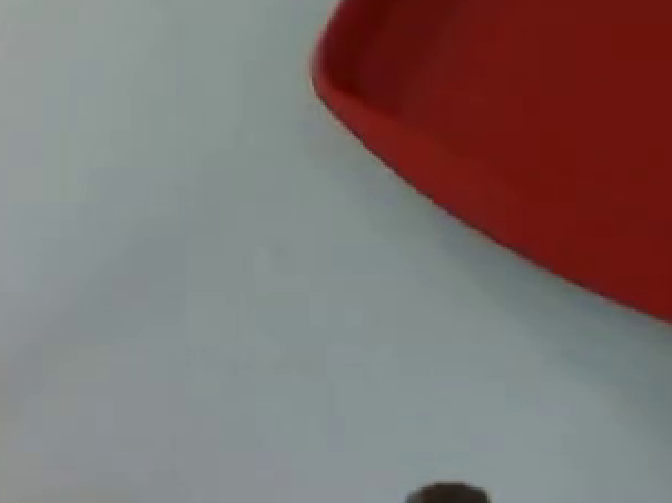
Operator: depth of the spot at pixel <408, 448>
(Unit: centimeters)
Robot: Roughly 44.9 cm from the viewpoint.
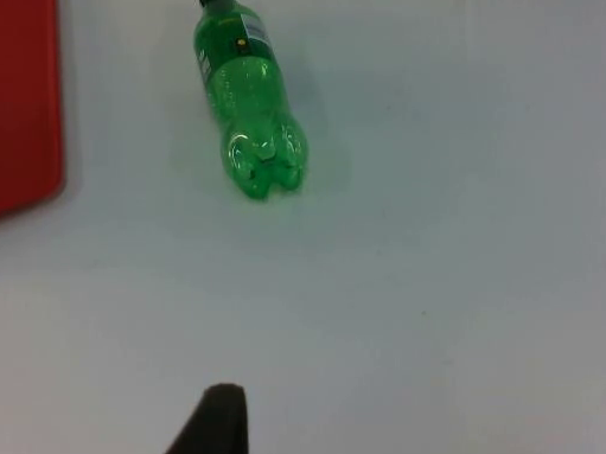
Operator: depth of the spot at pixel <591, 25>
(Unit: centimeters)
Robot: Roughly 64.6 cm from the viewpoint.
